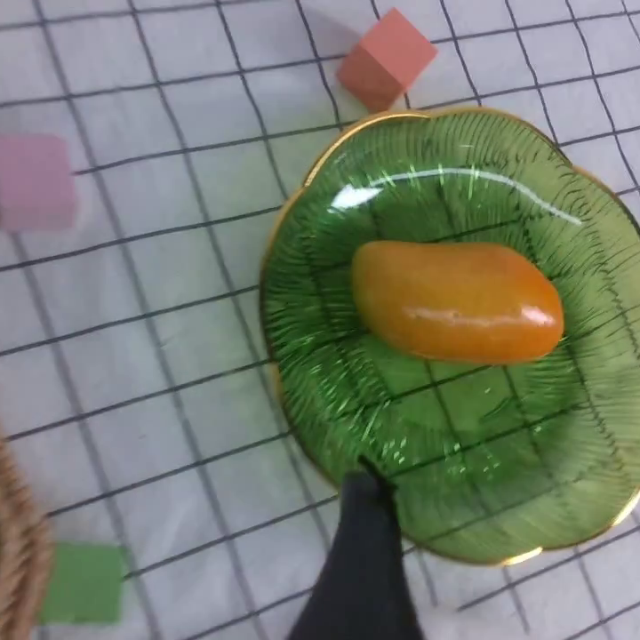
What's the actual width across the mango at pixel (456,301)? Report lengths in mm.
Looks like 60 millimeters.
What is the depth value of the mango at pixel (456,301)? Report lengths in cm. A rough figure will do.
Close to 39 centimeters.
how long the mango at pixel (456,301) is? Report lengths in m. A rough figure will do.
I'd put the mango at pixel (456,301) at 0.11 meters.
